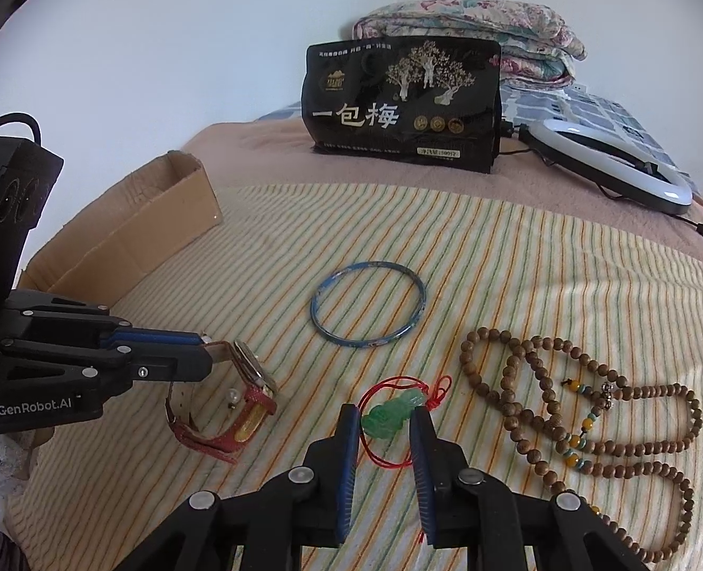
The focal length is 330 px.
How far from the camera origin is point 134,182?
1.138 feet

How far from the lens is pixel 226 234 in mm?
289

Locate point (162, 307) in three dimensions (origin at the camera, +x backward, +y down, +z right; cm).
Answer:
(-22.9, 1.3, -15.2)

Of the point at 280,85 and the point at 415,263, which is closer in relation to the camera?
the point at 415,263

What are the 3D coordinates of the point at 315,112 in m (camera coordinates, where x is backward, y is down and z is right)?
(-0.364, -0.218, -0.049)

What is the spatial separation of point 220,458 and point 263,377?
0.044 meters

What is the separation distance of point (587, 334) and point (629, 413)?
0.177ft

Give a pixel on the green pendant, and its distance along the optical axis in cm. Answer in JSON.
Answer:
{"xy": [393, 417], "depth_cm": 12.0}

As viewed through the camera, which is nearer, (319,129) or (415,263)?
(415,263)

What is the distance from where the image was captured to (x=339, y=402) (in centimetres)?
15.2

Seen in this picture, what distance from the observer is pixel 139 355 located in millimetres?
122

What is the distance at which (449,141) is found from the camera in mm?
305

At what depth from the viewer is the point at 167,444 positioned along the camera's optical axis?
0.146 metres

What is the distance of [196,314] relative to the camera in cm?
21.4

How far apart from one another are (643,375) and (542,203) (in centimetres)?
18.8

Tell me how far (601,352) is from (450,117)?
0.858ft

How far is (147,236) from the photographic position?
25.0 cm
